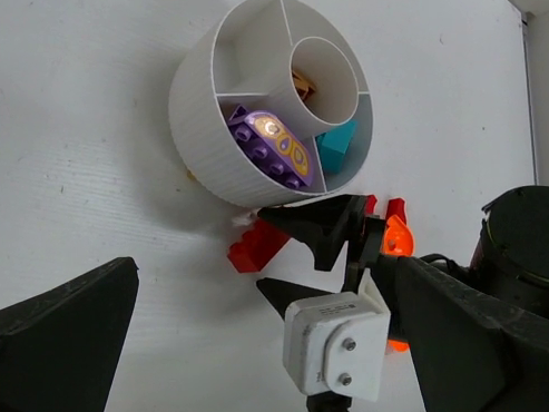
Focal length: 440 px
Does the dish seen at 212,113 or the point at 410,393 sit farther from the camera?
The point at 410,393 is further.
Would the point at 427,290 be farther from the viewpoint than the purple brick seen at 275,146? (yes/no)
No.
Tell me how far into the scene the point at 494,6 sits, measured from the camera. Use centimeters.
That's 75.0 centimeters.
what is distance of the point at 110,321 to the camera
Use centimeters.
The camera is 12.9 centimeters from the point at 110,321.
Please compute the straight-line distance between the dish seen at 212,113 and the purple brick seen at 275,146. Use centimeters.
About 4.5 centimeters apart.
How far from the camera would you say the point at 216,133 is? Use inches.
Close to 11.0 inches.
